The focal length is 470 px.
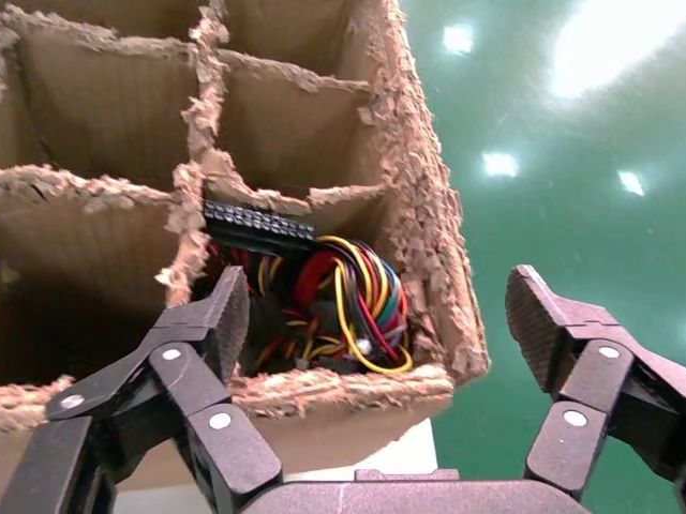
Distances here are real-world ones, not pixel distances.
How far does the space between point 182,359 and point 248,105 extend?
0.627 feet

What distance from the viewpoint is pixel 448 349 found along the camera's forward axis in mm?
180

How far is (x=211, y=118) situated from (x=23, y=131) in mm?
103

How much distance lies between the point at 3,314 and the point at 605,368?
10.58 inches

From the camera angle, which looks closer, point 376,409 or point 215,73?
point 376,409

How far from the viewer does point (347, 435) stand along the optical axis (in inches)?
7.31

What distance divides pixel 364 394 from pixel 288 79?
0.565ft

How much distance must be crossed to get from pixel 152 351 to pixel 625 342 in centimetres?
10.9

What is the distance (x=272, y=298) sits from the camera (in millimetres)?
228

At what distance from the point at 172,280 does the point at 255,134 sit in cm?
13.8

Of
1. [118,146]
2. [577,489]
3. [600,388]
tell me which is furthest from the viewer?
[118,146]

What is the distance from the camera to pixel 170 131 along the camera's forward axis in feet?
0.894

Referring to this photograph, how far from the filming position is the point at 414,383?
0.526ft

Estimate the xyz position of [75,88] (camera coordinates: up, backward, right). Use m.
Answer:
(0.087, -0.241, -0.138)

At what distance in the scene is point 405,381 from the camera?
0.527 ft

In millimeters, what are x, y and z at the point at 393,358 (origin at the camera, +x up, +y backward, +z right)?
(-39, -180, 20)

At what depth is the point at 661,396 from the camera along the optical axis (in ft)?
0.313

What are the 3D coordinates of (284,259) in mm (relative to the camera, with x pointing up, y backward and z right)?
(-1, -218, -27)

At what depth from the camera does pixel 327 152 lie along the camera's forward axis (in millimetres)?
292

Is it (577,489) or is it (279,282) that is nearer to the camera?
(577,489)

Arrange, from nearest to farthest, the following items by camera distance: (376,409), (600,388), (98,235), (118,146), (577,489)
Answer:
(577,489), (600,388), (376,409), (98,235), (118,146)

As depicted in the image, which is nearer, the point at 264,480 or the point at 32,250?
the point at 264,480

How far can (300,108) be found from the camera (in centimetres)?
26.4
